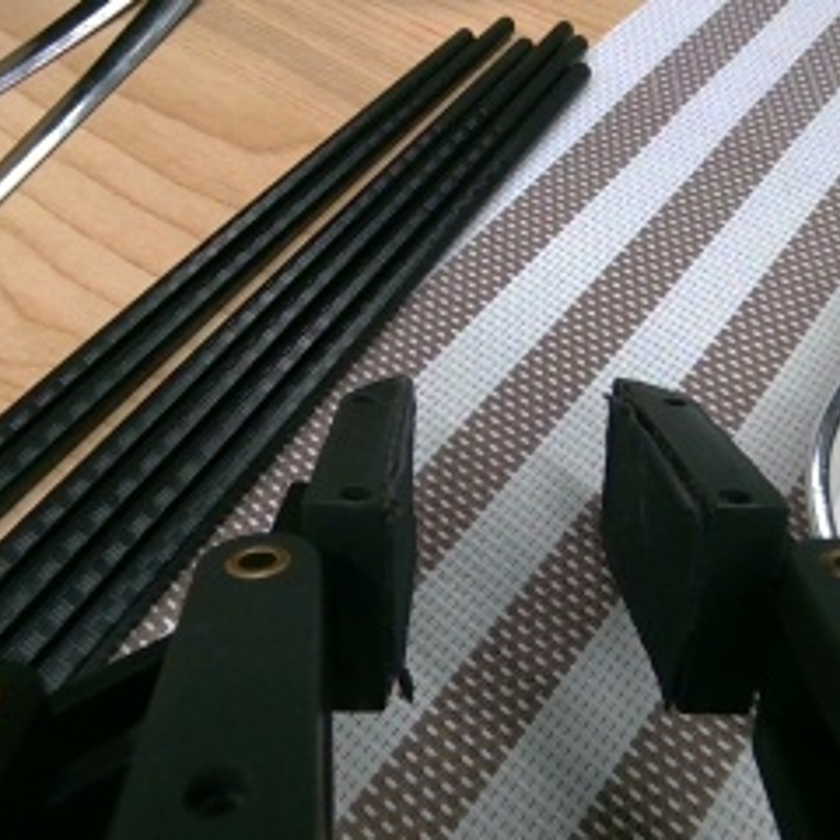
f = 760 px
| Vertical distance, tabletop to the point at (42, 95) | 0.000 metres |
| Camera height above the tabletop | 0.104 metres |
